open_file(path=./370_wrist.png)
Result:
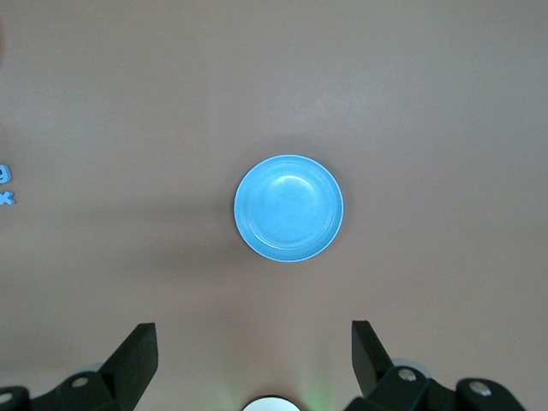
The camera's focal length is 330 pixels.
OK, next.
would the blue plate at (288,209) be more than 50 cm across Nope.
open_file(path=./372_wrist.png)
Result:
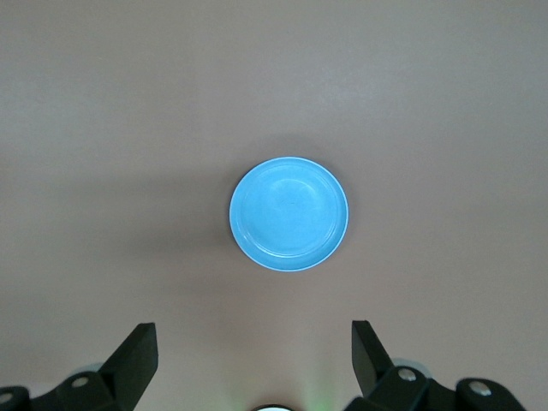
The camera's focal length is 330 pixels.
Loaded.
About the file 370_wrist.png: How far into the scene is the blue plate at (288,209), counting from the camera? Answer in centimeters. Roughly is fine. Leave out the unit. 62
